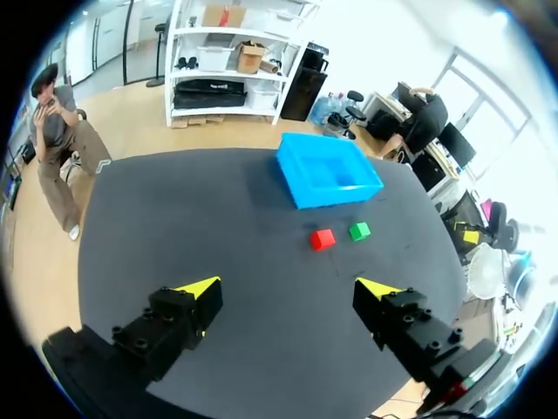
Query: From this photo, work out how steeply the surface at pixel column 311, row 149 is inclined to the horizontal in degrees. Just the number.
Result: 83
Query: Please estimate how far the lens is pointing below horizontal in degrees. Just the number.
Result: 53
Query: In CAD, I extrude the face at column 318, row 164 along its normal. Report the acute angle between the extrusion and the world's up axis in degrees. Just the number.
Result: 4
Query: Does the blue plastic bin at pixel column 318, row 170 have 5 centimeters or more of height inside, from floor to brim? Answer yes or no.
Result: yes
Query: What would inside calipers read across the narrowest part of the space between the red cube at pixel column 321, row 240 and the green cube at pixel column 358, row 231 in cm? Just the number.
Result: 7
